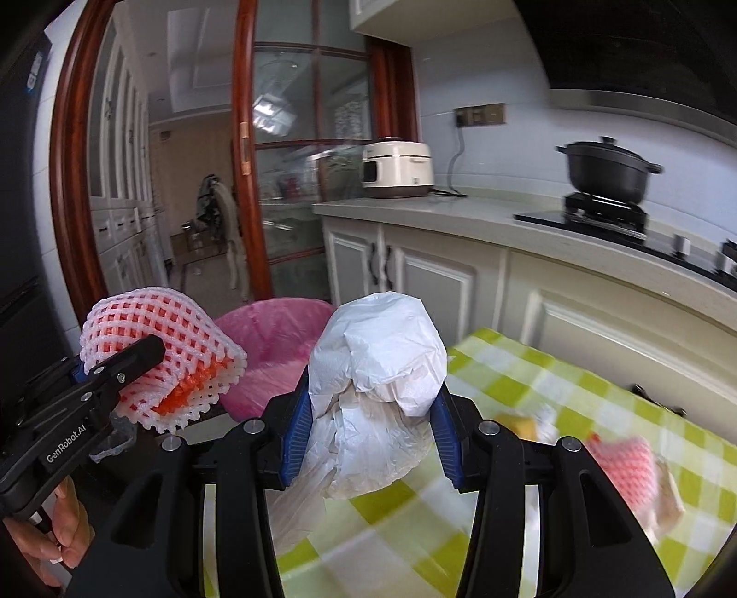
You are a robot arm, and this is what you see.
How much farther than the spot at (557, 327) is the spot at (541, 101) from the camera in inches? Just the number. 9.9
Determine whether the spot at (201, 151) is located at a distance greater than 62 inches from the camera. Yes
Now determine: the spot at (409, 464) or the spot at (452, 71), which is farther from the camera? spot at (452, 71)
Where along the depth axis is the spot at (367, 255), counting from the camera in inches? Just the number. 33.3
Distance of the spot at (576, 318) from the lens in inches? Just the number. 15.1
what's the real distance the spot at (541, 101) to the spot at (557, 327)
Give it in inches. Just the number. 32.9
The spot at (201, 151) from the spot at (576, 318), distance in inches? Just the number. 216.1
